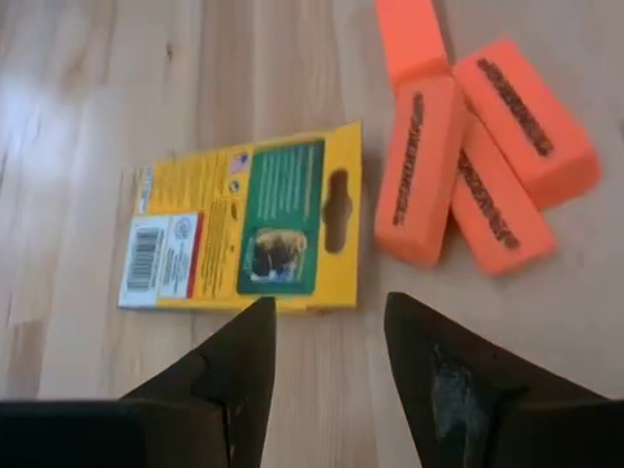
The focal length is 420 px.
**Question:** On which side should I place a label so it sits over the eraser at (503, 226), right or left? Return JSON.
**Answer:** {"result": "right"}

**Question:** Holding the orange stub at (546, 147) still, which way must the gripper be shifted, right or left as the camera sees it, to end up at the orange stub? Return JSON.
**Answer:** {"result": "right"}

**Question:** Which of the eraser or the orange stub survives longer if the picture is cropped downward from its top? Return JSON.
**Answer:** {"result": "the eraser"}

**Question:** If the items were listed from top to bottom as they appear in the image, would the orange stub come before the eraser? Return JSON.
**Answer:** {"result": "yes"}

